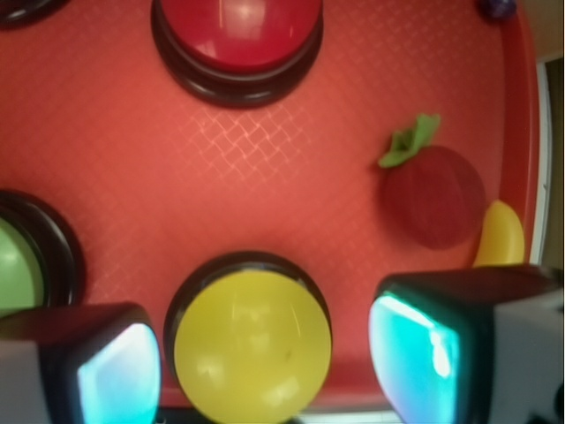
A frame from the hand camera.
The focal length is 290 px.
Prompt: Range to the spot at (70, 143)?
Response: 145 millimetres

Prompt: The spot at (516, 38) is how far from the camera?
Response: 171 millimetres

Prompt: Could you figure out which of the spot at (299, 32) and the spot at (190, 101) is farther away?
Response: the spot at (190, 101)

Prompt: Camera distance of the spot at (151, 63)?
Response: 148 millimetres

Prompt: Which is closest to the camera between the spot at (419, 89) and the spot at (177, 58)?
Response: the spot at (177, 58)

